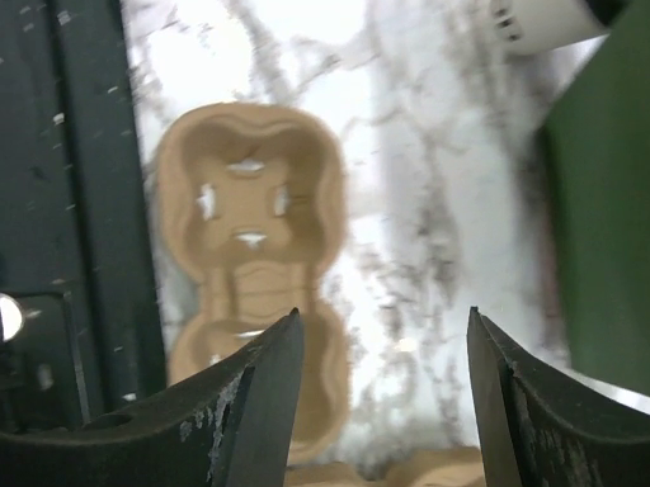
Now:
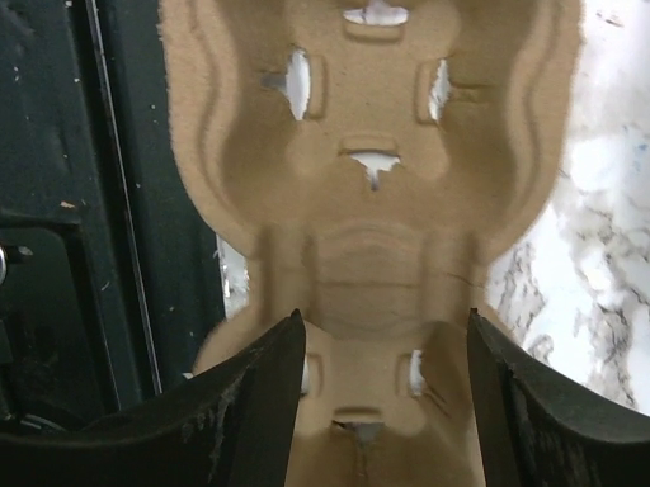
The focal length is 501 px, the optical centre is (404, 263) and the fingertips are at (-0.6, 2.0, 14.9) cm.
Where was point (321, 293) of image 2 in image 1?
[239, 300]
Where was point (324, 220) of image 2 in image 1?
[234, 263]
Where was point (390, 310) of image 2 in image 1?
[274, 306]
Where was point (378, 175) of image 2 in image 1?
[256, 243]
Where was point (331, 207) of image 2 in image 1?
[236, 258]
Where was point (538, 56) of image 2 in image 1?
[328, 181]
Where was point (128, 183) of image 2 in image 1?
[93, 266]
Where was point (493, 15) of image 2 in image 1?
[305, 164]
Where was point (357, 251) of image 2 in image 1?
[255, 277]
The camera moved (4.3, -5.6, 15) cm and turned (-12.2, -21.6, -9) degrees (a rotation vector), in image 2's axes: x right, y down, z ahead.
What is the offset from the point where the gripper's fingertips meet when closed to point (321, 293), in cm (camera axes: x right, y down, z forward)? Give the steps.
In image 1: (239, 300)
Lens distortion: small
Without the rotation = (239, 300) rotated by (12.2, 21.6, 9) degrees = (438, 182)
Parallax in x = 438 - 321 = 117 px
Pixels from centre = 438 - 404 = 34 px
Depth = (focal length · move right - pixels from centre · move ahead) / parallax = (501 · 4.3 - 34 · 15) / 117 = (2154.3 - 510) / 117 = 1644.3 / 117 = 14.1 cm
Right of the camera = (x - centre x) · depth / focal length = (321 - 404) · 14.1 / 501 = -2.3 cm
Down from the camera = (y - centre y) · depth / focal length = (293 - 263) · 14.1 / 501 = 0.8 cm
From the fingertips = (right, down, depth) - fingertips = (-2.3, 0.8, 14.1) - (-0.6, 2.0, 14.9) = (-1.7, -1.2, -0.8) cm
Would the fingertips close on that exact spot? maybe
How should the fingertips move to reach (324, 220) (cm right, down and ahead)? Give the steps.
In image 1: (234, 263)
Lens distortion: small
Without the rotation = (234, 263) rotated by (12.2, 21.6, 9) degrees = (438, 145)
Parallax in x = 438 - 324 = 114 px
Pixels from centre = 438 - 404 = 34 px
Depth = (focal length · move right - pixels from centre · move ahead) / parallax = (501 · 4.3 - 34 · 15) / 114 = (2154.3 - 510) / 114 = 1644.3 / 114 = 14.4 cm
Right of the camera = (x - centre x) · depth / focal length = (324 - 404) · 14.4 / 501 = -2.3 cm
Down from the camera = (y - centre y) · depth / focal length = (220 - 263) · 14.4 / 501 = -1.2 cm
From the fingertips = (right, down, depth) - fingertips = (-2.3, -1.2, 14.4) - (-0.6, 2.0, 14.9) = (-1.7, -3.2, -0.5) cm
Would the fingertips close on that exact spot? no
